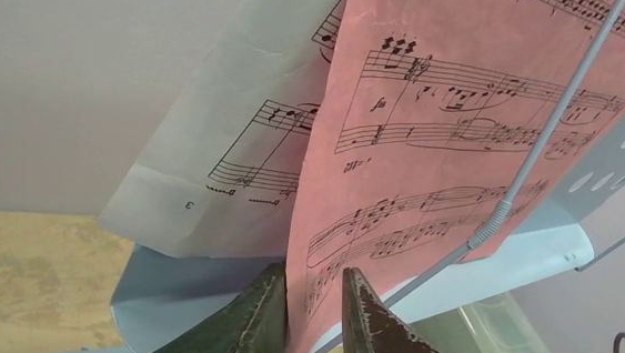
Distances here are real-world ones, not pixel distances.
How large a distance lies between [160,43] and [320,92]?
505mm

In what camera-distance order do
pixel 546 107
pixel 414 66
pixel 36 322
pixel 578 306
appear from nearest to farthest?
pixel 414 66 < pixel 546 107 < pixel 36 322 < pixel 578 306

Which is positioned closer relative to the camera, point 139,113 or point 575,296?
point 139,113

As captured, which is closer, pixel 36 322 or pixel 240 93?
pixel 240 93

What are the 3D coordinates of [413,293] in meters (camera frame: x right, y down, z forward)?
(0.052, 0.060, 0.241)

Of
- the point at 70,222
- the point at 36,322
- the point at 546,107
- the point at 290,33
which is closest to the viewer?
the point at 290,33

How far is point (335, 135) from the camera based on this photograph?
12.4cm

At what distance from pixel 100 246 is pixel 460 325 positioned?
0.544 metres

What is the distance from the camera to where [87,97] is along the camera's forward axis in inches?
22.89

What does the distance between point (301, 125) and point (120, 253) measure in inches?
25.74

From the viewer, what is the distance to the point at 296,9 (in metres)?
0.098

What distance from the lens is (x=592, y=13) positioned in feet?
0.475

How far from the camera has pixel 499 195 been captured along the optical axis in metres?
0.229

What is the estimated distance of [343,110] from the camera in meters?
0.119

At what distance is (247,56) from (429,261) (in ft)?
0.549

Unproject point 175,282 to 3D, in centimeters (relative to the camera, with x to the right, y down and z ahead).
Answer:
(-4.6, 3.6, 16.2)

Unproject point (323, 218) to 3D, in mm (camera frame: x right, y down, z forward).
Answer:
(4, 13, 147)

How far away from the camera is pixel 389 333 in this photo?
0.087 m

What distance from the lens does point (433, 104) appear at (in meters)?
0.142

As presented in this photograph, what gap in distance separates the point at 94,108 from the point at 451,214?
0.510 m

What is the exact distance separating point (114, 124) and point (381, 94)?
1.873 feet

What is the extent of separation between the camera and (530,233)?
34.7 cm

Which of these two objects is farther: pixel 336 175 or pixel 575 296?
pixel 575 296
